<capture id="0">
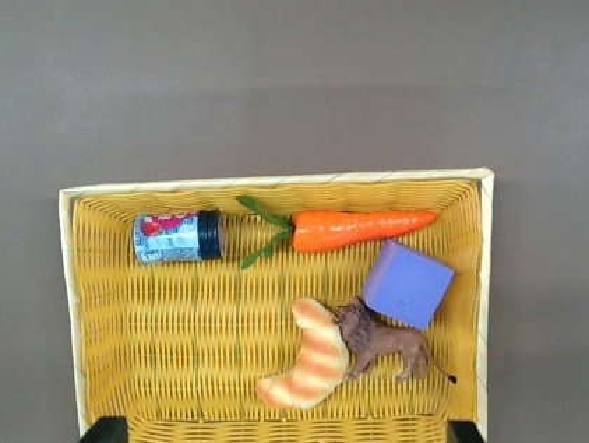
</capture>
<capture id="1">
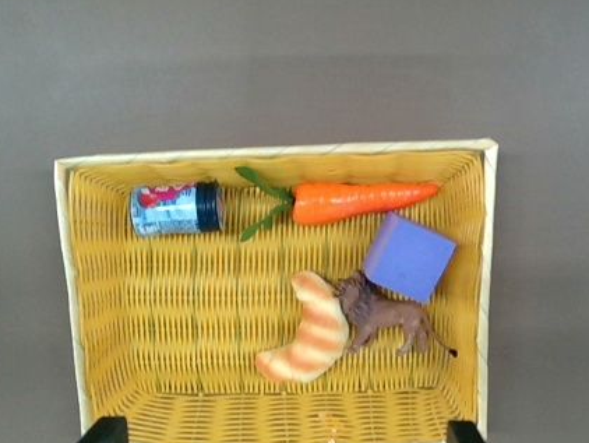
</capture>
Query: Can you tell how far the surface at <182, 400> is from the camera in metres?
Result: 0.565 m
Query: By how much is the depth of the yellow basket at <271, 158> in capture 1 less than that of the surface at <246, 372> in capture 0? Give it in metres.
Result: 0.081 m
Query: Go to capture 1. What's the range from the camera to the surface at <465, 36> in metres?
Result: 0.514 m
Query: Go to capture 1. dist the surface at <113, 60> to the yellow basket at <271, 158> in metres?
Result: 0.194 m
